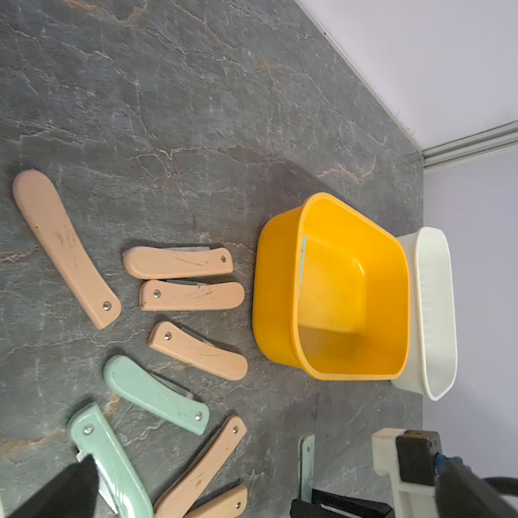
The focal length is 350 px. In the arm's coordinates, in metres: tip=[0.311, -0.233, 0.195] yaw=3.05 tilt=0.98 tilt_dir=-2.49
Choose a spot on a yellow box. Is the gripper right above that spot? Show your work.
Yellow box: at (332, 275)
Going straight down, the gripper lands at: (43, 401)
Gap right in the picture ≈ 0.317 m
Gap up in the picture ≈ 0.107 m
Picture right, in the arm's axes = (cos(yaw), sin(yaw)) = (cos(3.05), sin(3.05)) = (-0.996, 0.091)
Picture up, in the arm's axes = (-sin(yaw), cos(yaw)) = (-0.091, -0.996)
Move = gap right × picture right + gap up × picture up = 0.317 × (-0.996, 0.091) + 0.107 × (-0.091, -0.996) = (-0.325, -0.078) m
Target = tip + move = (0.311, -0.233) + (-0.325, -0.078) = (-0.014, -0.311) m
Distance to move = √((-0.325)² + (-0.078)²) = 0.334 m
Lined up (within 0.02 m)? 0.334 ≥ 0.02, so no
